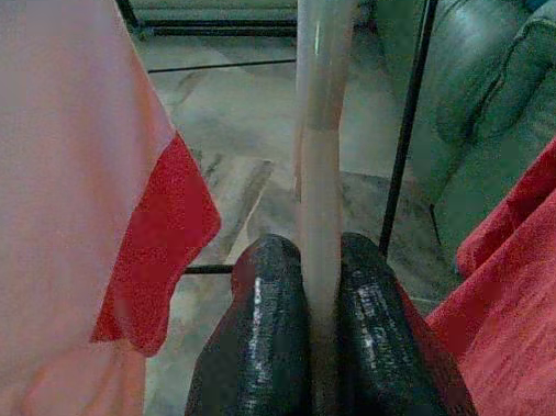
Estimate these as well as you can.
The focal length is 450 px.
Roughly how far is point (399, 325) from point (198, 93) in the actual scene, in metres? about 1.086m
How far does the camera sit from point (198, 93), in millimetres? about 1087mm
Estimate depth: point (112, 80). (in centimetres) about 21.4cm
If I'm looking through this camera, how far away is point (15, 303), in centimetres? about 21.0cm
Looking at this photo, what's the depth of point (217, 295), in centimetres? about 81.9cm
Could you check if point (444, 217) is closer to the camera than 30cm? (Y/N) N
